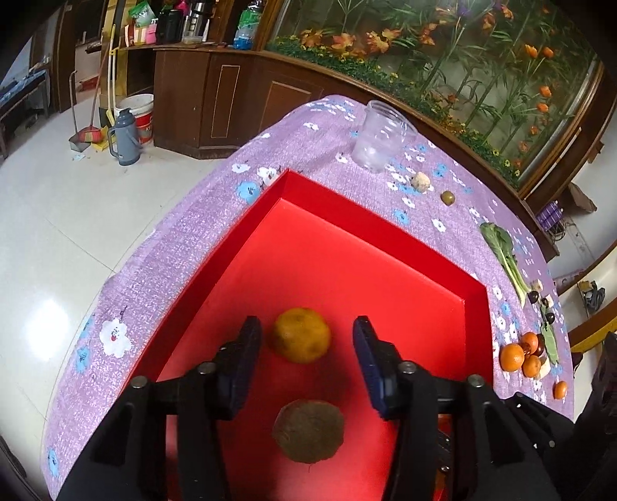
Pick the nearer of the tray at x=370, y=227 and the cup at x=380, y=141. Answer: the tray
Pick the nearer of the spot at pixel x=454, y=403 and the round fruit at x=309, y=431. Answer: the spot at pixel x=454, y=403
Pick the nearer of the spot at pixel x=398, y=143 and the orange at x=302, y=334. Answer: the orange at x=302, y=334
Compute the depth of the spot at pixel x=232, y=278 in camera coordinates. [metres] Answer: 0.153 m
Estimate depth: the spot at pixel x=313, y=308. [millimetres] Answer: 161 mm
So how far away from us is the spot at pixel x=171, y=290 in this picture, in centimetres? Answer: 12.9 cm
